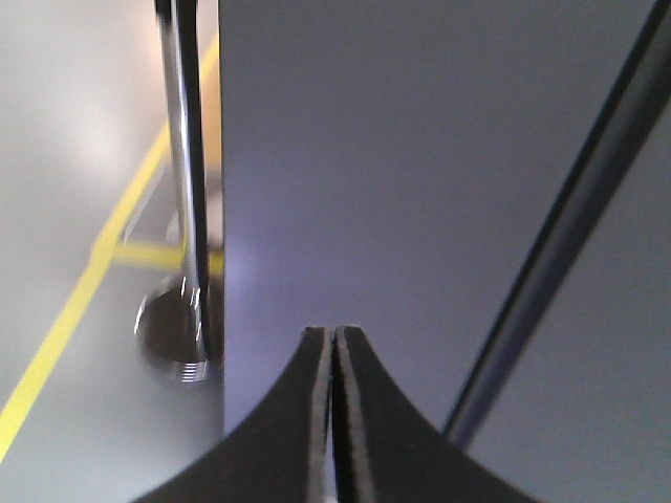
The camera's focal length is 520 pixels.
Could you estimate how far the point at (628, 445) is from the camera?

88.9 cm

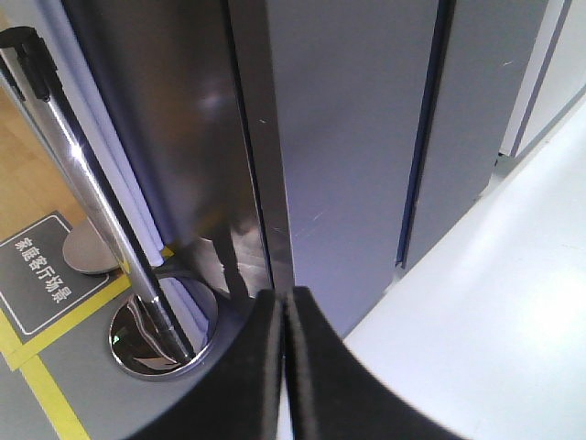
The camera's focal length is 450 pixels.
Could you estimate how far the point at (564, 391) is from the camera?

107.0 cm

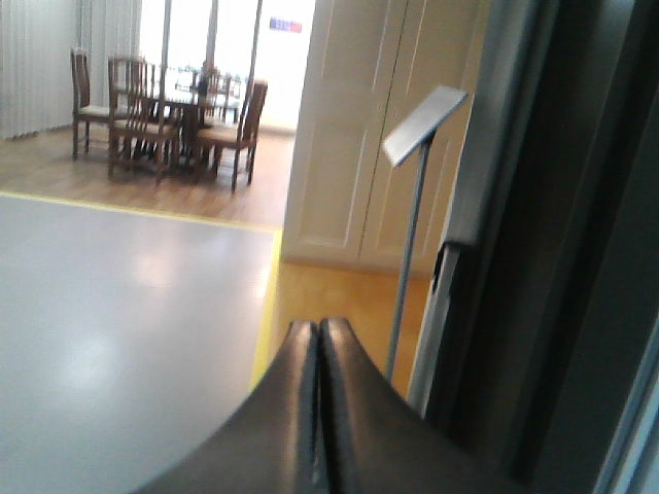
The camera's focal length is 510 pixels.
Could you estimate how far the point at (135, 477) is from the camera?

144.7 cm

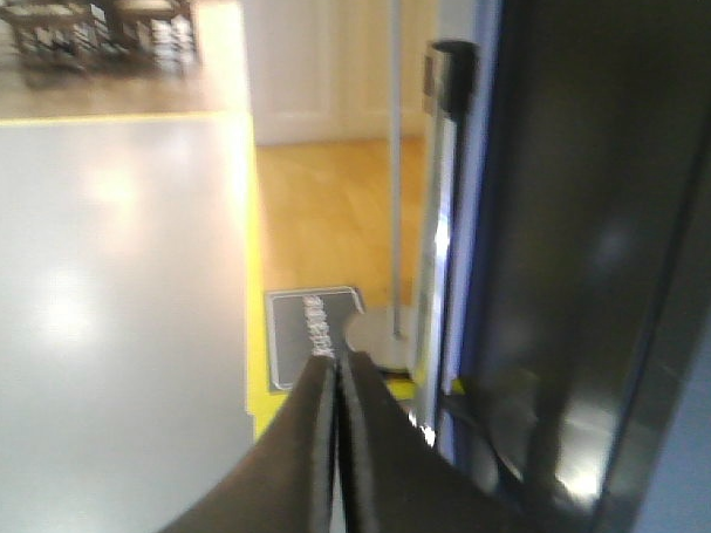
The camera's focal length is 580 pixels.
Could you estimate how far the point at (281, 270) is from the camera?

184.4 cm

